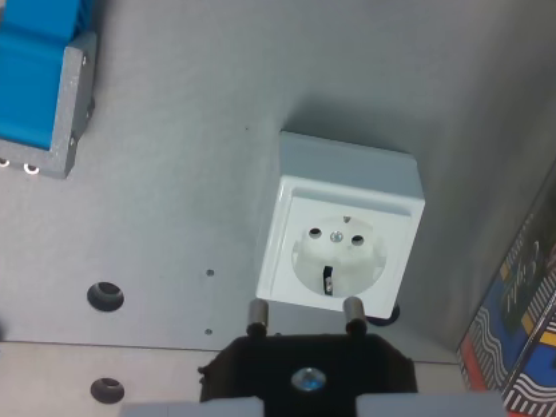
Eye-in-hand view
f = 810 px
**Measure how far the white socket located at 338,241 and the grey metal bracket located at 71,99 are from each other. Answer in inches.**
5.0 inches

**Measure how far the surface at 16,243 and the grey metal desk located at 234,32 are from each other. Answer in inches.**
5.9 inches

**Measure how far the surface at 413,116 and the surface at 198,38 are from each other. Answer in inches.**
4.0 inches

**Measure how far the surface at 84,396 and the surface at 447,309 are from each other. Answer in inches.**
7.8 inches

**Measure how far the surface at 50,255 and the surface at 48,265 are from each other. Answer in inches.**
0.2 inches

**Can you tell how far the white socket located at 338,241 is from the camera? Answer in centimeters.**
35.2 centimeters

